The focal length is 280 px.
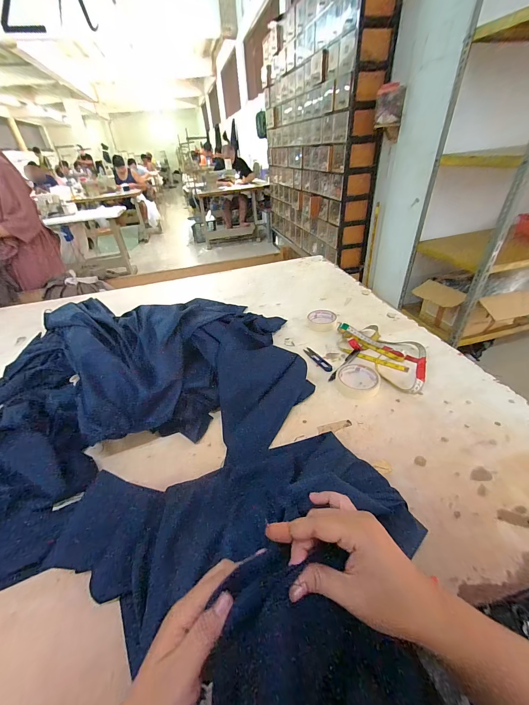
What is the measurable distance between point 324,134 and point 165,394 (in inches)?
95.78

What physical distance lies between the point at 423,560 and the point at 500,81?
6.008 feet

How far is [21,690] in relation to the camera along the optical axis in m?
0.294

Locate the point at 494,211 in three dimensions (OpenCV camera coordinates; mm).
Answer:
(1057, -647, 1293)

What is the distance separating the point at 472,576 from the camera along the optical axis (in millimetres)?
332

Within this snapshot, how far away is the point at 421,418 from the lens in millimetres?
518

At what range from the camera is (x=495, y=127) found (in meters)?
1.229

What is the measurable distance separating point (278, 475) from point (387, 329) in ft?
1.720

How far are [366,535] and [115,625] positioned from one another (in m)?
0.327

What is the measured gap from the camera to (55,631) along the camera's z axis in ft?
1.068

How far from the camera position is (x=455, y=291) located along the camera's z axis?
159.2cm

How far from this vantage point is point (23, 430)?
18.47 inches

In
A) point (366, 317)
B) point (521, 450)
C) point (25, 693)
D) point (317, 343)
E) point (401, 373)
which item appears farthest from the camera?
point (366, 317)

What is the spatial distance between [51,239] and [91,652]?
5.608ft

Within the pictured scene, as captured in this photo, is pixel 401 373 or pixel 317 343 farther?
pixel 317 343

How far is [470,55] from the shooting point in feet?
4.200

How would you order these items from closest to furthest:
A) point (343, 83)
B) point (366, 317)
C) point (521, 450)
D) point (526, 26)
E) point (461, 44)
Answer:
point (521, 450) < point (366, 317) < point (526, 26) < point (461, 44) < point (343, 83)

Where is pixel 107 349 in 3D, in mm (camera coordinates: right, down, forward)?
(-298, -6, 533)

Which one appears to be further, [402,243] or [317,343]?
[402,243]

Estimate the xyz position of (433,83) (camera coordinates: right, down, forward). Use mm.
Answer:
(896, -1427, 1489)

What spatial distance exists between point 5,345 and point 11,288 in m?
0.642

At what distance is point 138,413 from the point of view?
0.493 metres

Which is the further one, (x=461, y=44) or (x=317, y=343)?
(x=461, y=44)
